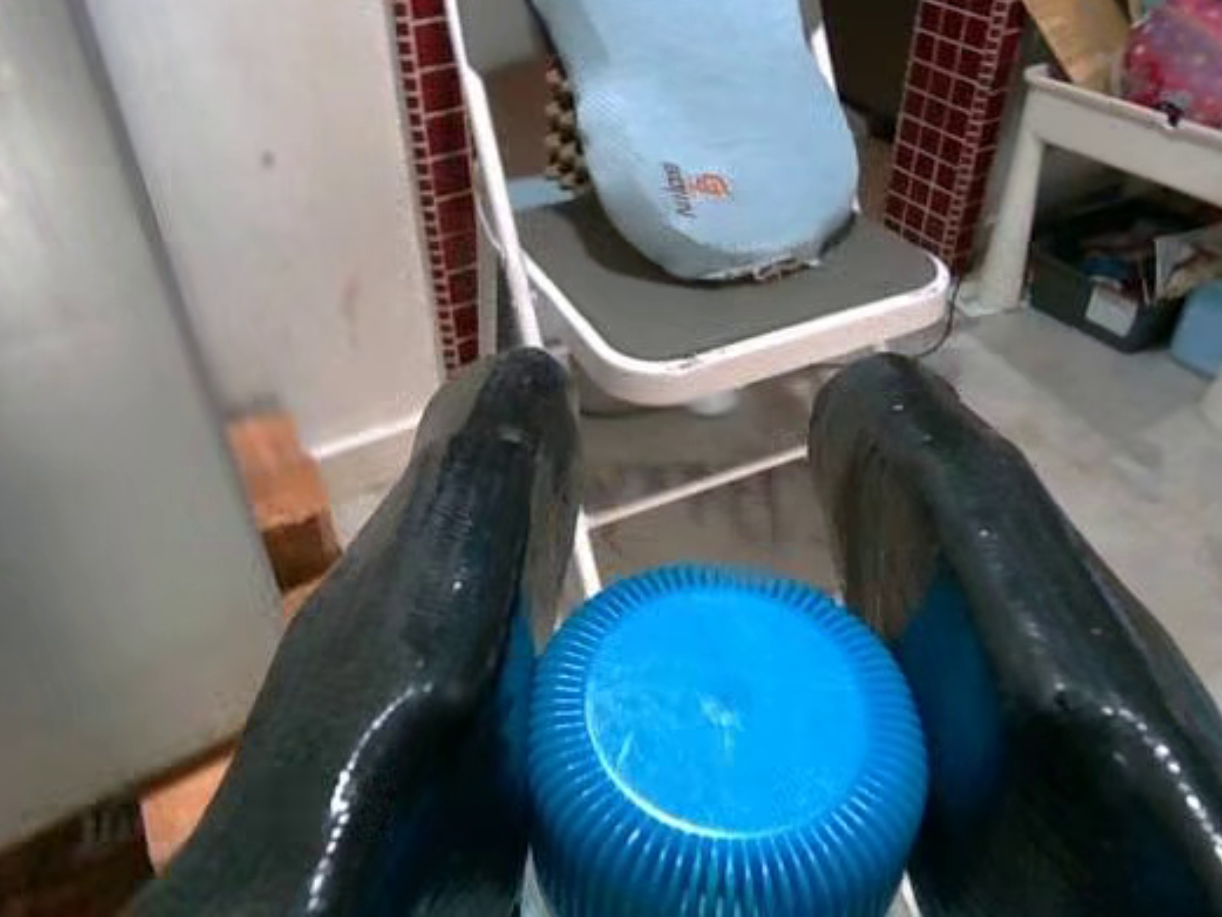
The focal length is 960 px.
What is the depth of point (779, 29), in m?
0.98
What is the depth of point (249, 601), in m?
0.71
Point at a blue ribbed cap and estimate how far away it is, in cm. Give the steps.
Pixel: (721, 737)
Edges: (528, 741), (922, 741)
Apparent span = 922 − 528 = 394 px
Real span ≈ 2.7 cm
Distance = focal length × real span ÷ apparent span = 960 × 2.7 ÷ 394 = 6.6 cm
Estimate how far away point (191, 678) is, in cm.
71.6
